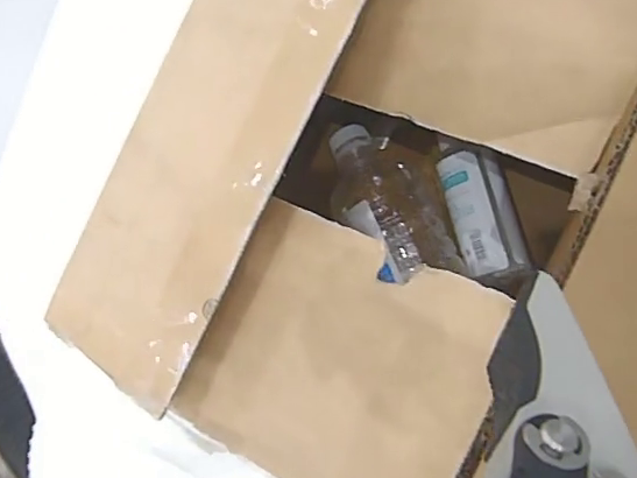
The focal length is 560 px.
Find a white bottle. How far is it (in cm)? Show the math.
Location: (483, 217)
Opposite edges: (450, 216), (510, 198)
Apparent size = sqrt((510 - 450)**2 + (216 - 198)**2) = 63 px
Real size ~ 4.0 cm
Distance = focal length * real size / apparent size = 560 * 4.0 / 63 = 35.6 cm
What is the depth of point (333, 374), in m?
0.257
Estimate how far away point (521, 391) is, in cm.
9.9
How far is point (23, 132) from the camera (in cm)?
59.1
